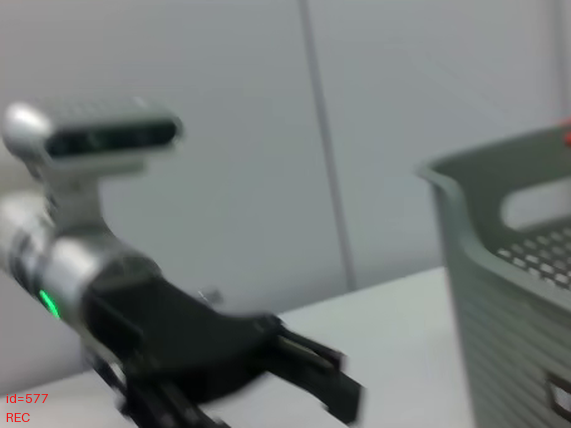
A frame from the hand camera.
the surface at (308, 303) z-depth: 87 centimetres
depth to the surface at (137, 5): 74 centimetres
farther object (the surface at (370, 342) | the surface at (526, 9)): the surface at (526, 9)
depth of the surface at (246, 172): 81 centimetres
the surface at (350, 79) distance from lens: 81 centimetres
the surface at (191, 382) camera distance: 40 centimetres
